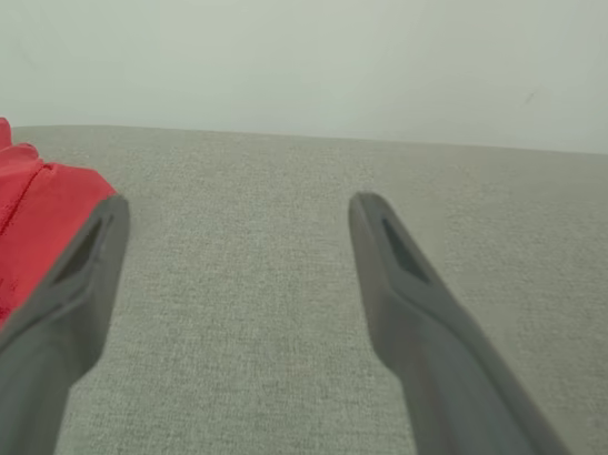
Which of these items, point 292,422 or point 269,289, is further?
point 269,289

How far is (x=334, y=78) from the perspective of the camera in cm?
60.3

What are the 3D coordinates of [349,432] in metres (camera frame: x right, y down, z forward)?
(0.017, 0.082, 0.222)

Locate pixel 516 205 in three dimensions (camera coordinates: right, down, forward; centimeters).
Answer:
(13.9, -1.5, 37.5)

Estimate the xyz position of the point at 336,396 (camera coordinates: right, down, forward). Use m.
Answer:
(0.013, 0.072, 0.234)

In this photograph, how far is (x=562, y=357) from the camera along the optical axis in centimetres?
26.2

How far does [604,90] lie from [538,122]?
2.88 inches

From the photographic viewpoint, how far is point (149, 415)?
0.720 feet

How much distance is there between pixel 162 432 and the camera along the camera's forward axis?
0.702 feet

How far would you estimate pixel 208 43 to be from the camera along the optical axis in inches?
22.76

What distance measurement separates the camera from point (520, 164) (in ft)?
1.439

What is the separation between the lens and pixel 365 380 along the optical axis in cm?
24.2

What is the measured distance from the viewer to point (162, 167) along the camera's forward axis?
394 millimetres

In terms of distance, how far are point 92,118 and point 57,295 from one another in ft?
1.966

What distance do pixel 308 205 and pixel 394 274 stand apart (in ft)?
0.865

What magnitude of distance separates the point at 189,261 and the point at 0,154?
13.3 cm

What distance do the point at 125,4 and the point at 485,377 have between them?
0.589m

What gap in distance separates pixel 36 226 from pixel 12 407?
23.0 cm

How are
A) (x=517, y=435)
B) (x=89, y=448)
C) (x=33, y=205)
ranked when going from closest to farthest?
(x=517, y=435) → (x=89, y=448) → (x=33, y=205)

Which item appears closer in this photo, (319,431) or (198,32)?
(319,431)

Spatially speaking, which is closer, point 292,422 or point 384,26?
point 292,422

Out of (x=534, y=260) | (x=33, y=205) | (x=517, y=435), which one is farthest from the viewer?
(x=534, y=260)

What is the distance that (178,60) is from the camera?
0.586m
